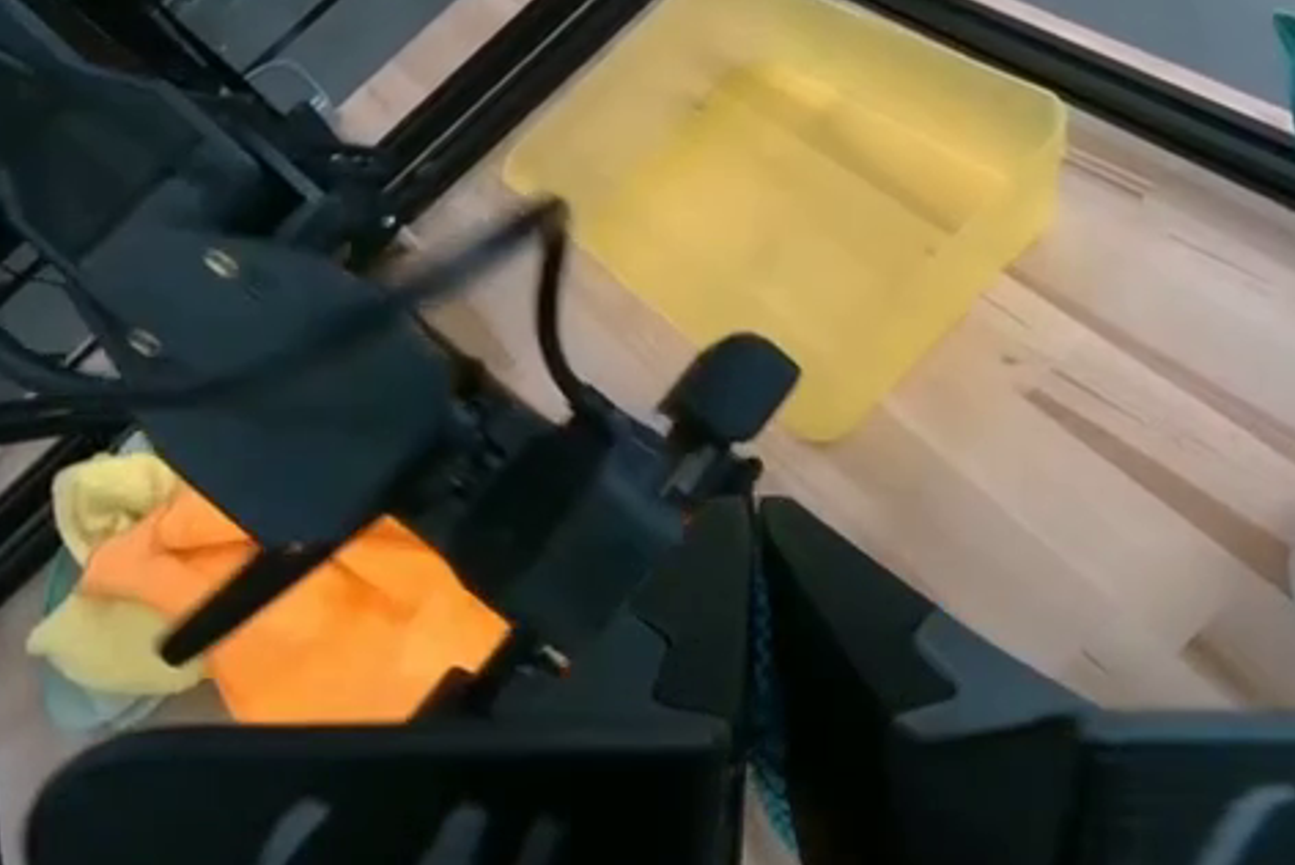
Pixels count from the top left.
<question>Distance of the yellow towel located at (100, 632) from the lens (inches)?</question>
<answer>about 17.9 inches</answer>
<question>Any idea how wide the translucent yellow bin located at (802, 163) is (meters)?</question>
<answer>about 0.191 meters</answer>
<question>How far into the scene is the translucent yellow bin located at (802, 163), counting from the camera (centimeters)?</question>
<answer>about 51.0 centimeters</answer>
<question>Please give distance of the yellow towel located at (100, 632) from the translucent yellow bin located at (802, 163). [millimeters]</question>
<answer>about 452 millimeters</answer>
